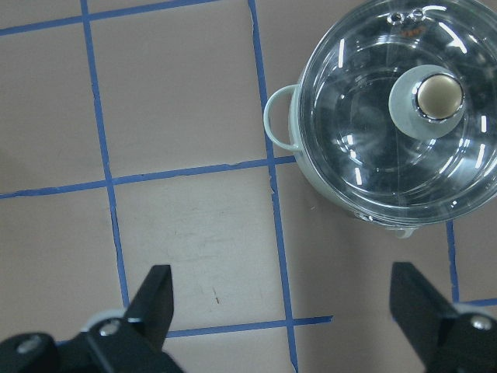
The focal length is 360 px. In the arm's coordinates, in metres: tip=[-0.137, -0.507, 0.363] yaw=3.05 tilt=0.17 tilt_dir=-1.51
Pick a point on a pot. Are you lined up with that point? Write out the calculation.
Pot: pixel (373, 148)
Where the gripper would land: (276, 203)
Error right in the image ≈ 0.126 m
Error up in the image ≈ 0.073 m
Image right, in the arm's axes = (cos(yaw), sin(yaw)) = (cos(3.05), sin(3.05)) = (-0.996, 0.091)
Image up, in the arm's axes = (-sin(yaw), cos(yaw)) = (-0.091, -0.996)
Move = error right * image right + error up * image up = 0.126 * (-0.996, 0.091) + 0.073 * (-0.091, -0.996) = (-0.132, -0.061) m
New position = tip + move = (-0.137, -0.507) + (-0.132, -0.061) = (-0.269, -0.568) m
Distance to move = sqrt((-0.132)^2 + (-0.061)^2) = 0.145 m
Lined up (within 0.02 m)? 0.145 >= 0.02, so no
